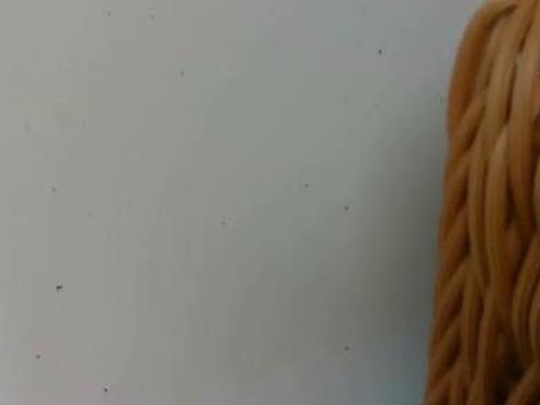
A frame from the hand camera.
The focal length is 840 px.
(1) Distance of point <503, 361> from the lens? Roughly is fine.
Solution: That's 14 cm.
(2) From where this photo was taken, how far away is point <61, 104>? Roughly is fine.
Solution: Estimated at 17 cm.
(3) I want to know how far point <61, 104> is from point <156, 72>. Roughly is fine.
Solution: Estimated: 2 cm.
(4) What's the range from the camera to point <210, 46>? Roughly is fine.
Solution: The camera is 19 cm from point <210, 46>.
(5) Give the depth of point <116, 364> relative to the camera. Roughly is fine.
Solution: About 19 cm from the camera.
(6) Need depth of point <156, 72> from the camera. Roughly is fine.
Solution: I'd estimate 18 cm.
